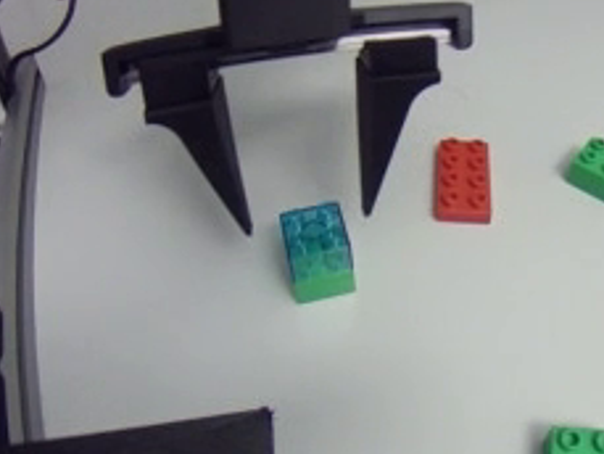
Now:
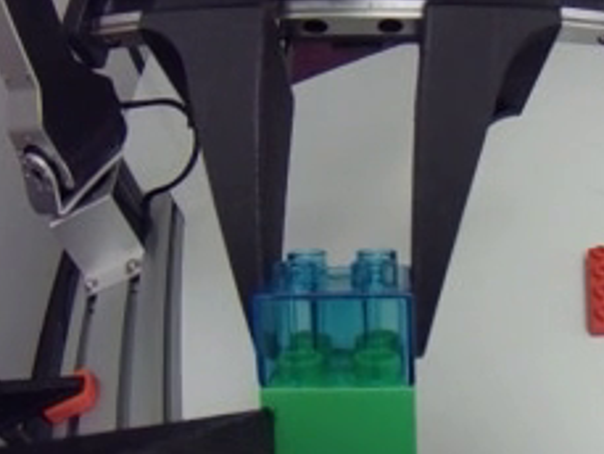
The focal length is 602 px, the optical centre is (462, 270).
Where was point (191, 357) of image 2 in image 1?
[43, 227]
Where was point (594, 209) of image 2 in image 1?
[448, 104]
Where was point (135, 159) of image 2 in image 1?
[7, 20]
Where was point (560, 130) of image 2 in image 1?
hidden
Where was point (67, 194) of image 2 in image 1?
out of view
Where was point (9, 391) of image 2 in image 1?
out of view
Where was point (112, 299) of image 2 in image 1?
out of view
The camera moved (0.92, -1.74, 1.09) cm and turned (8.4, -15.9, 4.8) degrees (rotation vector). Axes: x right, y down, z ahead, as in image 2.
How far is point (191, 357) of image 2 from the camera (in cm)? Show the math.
Match in image 1: (43, 227)
Lens distortion: too large to triangulate
Depth by eye ≈ 37.3 cm
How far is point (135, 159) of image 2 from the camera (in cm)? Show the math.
Match in image 1: (7, 20)
Lens distortion: too large to triangulate
Depth by eye ≈ 62.3 cm
